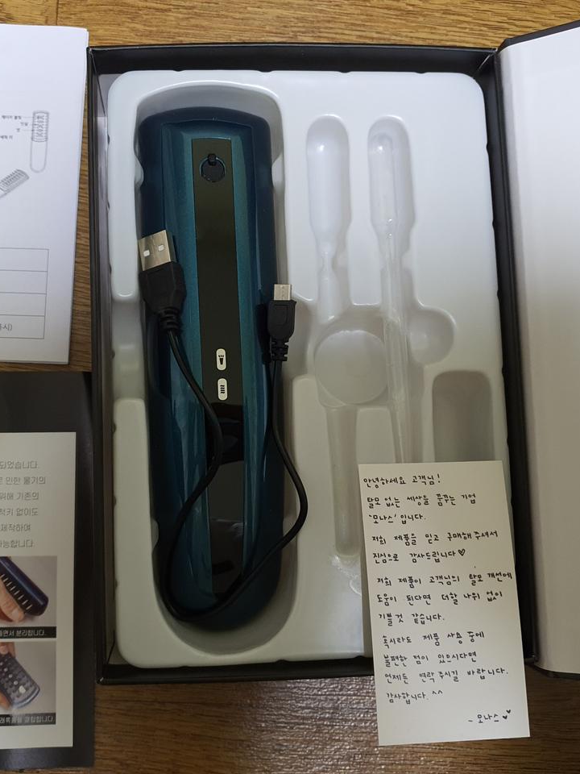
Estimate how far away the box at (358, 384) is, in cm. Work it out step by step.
Opposite edges: (311, 43), (311, 677)
Physical size ≈ 23.5 cm
Apparent size = 677 − 43 = 634 px
Focal length ≈ 770 px
Depth = focal length × physical size ÷ apparent size = 770 × 23.5 ÷ 634 = 28.5 cm
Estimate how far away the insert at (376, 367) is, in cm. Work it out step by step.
Opposite edges: (313, 70), (313, 664)
Physical size ≈ 22.2 cm
Apparent size = 664 − 70 = 594 px
Depth = focal length × physical size ÷ apparent size = 770 × 22.2 ÷ 594 = 28.8 cm
